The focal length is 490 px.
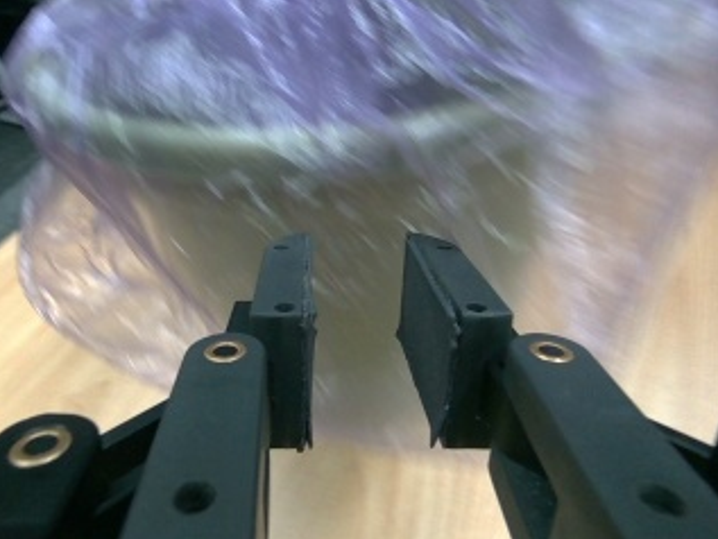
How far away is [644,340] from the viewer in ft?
0.959

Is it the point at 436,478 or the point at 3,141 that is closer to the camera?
the point at 436,478

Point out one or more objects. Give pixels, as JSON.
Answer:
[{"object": "bag", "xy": [383, 157]}]

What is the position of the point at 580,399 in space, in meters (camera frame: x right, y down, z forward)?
(0.029, 0.017, 0.067)

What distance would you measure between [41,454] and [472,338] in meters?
0.063

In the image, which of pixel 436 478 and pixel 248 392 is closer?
pixel 248 392

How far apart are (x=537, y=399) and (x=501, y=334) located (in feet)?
0.058

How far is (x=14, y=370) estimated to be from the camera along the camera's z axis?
0.987ft

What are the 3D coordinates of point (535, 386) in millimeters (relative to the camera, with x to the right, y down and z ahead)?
(24, 16, 69)

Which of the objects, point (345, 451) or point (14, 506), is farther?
point (345, 451)

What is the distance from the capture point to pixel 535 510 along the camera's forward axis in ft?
0.228

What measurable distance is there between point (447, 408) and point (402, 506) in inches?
6.91

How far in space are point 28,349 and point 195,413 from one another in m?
0.324

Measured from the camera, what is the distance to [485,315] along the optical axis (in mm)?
82

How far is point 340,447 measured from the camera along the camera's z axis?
0.258 m

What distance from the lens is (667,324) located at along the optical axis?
298 millimetres

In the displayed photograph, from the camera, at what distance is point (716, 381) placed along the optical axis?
0.899 feet

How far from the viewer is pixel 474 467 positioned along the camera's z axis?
0.249 m
